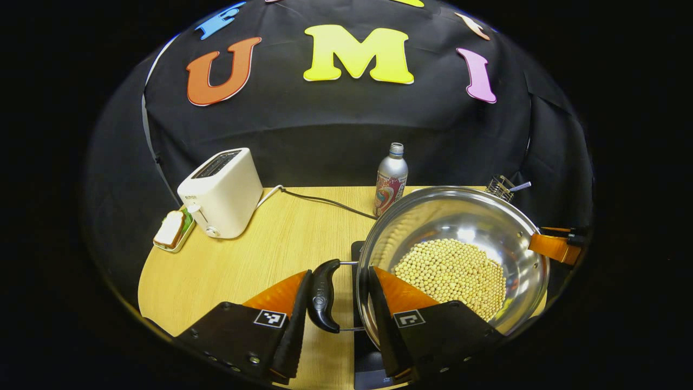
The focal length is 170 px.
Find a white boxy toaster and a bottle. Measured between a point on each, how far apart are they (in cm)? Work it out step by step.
White boxy toaster: pixel (220, 191), depth ≈ 26.5 cm
Bottle: pixel (393, 169), depth ≈ 30.1 cm
Offset across the image ≈ 32.6 cm
Depth offset = 30.1 − 26.5 = 3.6 cm
Straight-line distance = √(offset across the image² + depth offset²) = √(32.6² + 3.6²) = 32.8 cm
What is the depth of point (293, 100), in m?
0.432
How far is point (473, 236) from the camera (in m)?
0.205
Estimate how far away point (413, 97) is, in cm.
43.6
